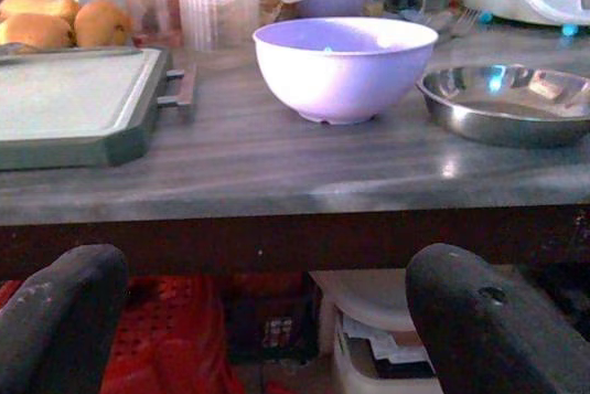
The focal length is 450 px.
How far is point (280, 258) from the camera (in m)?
0.30
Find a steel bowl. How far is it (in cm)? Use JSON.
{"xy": [517, 106], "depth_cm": 36.0}
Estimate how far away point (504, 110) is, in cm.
35.6
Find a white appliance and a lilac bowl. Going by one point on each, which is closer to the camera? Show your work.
White appliance: at (559, 2), depth ≈ 57.7 cm
Lilac bowl: at (339, 68), depth ≈ 30.1 cm
Compare the depths: 30.1 < 57.7
Answer: lilac bowl
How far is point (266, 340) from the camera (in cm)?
102.3
